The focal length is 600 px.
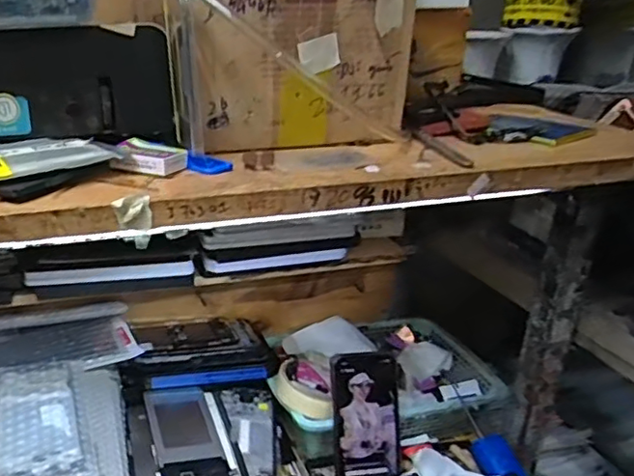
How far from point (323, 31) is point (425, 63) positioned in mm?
198

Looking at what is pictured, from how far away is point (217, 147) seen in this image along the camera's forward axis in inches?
17.00

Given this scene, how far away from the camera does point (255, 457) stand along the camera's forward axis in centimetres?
61.6

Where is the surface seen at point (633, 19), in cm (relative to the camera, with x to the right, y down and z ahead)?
(37.8, -26.5, 81.6)

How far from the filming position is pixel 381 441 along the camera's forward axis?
2.146 ft

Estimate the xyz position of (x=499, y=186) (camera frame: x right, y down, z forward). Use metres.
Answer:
(0.120, -0.034, 0.433)

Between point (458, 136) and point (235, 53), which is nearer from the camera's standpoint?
point (235, 53)

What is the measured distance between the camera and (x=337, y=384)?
25.45 inches

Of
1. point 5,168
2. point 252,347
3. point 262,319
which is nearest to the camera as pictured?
point 5,168

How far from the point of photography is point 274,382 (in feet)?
2.26

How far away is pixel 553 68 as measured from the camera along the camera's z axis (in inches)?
32.60

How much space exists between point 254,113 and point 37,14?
157 mm

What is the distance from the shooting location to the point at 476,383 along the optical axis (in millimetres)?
749

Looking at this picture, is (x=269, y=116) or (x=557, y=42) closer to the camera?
(x=269, y=116)

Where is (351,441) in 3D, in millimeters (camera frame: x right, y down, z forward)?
(34, 216, 644)

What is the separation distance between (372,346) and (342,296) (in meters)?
0.07

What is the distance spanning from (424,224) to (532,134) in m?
0.34

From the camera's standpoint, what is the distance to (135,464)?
0.56 meters

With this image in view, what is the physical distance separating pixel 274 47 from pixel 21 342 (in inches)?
16.97

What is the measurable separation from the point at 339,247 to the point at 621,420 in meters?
0.52

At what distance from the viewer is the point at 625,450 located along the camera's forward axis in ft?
2.86

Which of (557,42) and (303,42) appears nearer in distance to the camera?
(303,42)

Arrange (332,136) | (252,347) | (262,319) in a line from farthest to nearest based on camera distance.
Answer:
(262,319), (252,347), (332,136)
